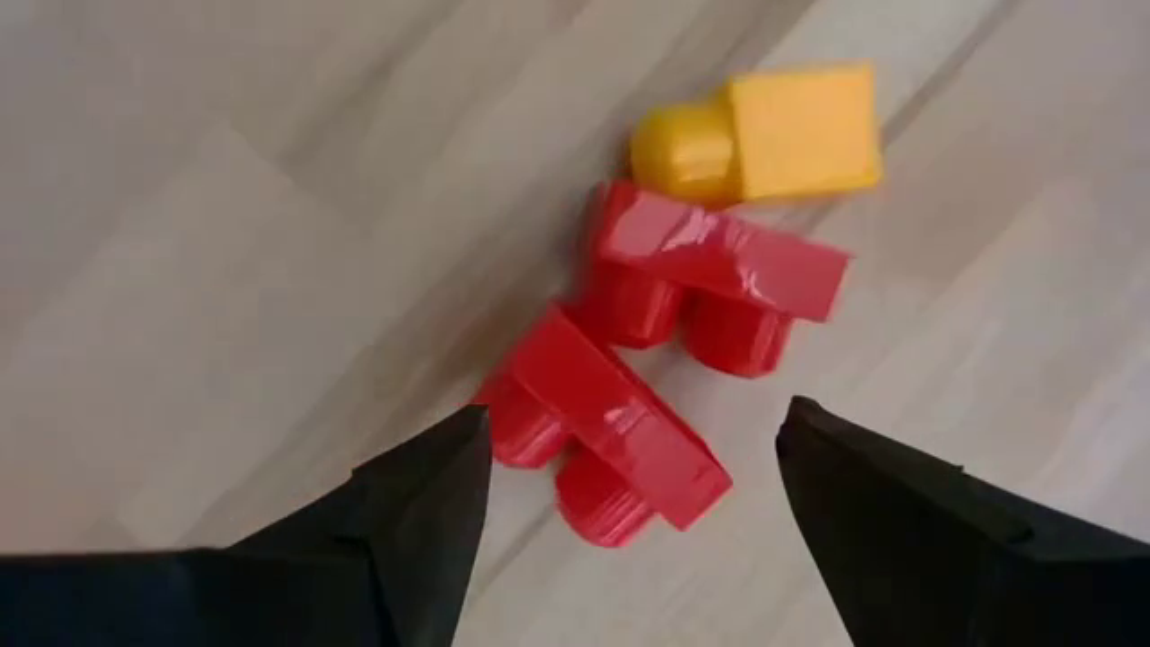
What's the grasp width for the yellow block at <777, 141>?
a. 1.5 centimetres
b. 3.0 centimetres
b
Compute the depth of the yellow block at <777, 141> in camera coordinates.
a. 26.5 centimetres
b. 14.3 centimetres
b
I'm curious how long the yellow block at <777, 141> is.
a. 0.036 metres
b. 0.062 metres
b
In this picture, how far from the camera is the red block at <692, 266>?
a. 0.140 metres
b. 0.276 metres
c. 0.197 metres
a
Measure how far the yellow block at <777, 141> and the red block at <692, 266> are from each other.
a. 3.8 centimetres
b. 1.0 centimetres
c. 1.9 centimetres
a
